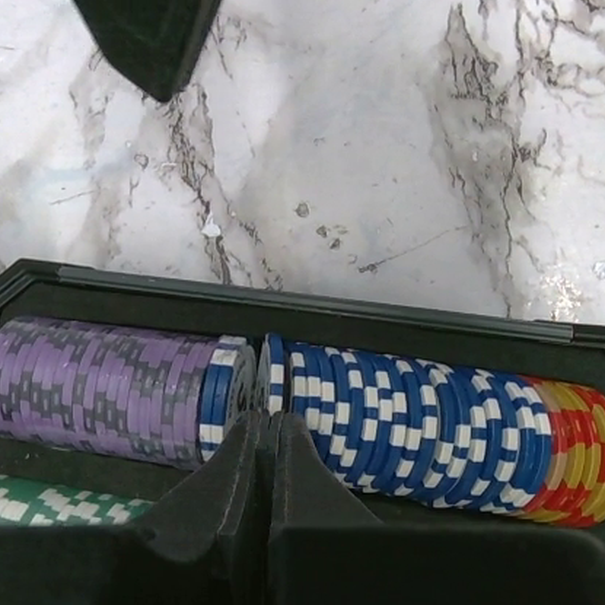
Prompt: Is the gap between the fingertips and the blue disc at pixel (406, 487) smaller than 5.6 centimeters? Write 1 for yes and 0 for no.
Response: 1

